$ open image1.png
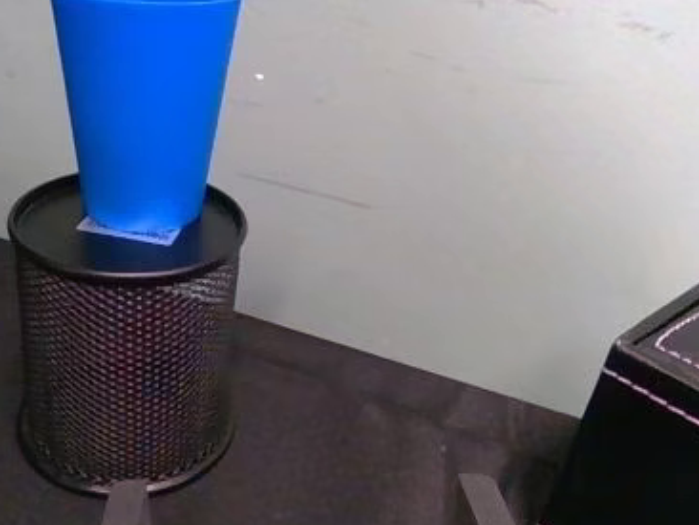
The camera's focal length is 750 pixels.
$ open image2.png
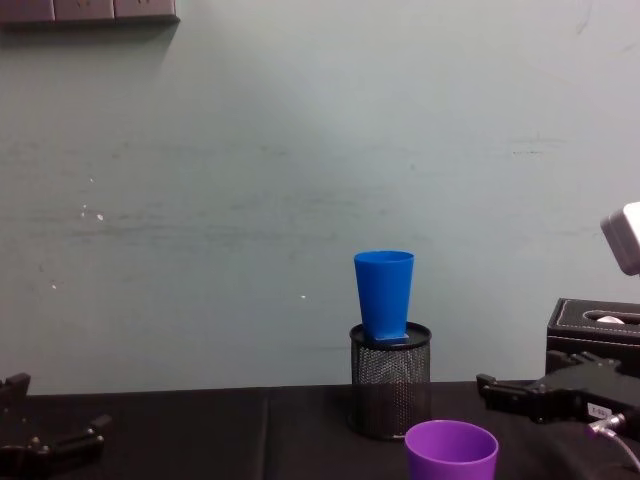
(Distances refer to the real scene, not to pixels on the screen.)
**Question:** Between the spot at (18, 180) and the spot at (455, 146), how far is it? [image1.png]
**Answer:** Approx. 451 millimeters

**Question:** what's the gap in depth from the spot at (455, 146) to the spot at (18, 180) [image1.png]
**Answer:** Approx. 157 millimeters

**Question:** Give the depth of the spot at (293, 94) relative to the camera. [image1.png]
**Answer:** Approx. 608 millimeters

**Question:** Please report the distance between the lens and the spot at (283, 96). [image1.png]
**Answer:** Approx. 611 millimeters

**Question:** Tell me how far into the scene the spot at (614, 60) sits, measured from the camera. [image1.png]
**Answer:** Approx. 528 millimeters

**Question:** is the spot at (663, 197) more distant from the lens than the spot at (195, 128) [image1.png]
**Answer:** Yes

